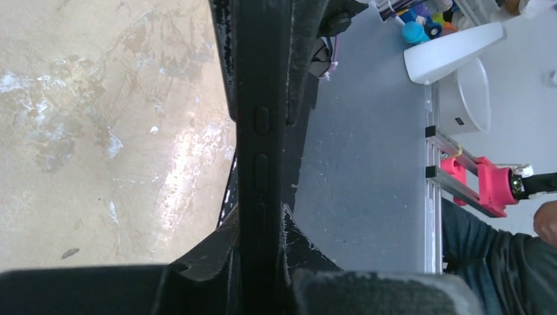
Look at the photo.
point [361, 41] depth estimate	25.5 in
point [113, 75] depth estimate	12.7 in
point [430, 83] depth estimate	32.9 in
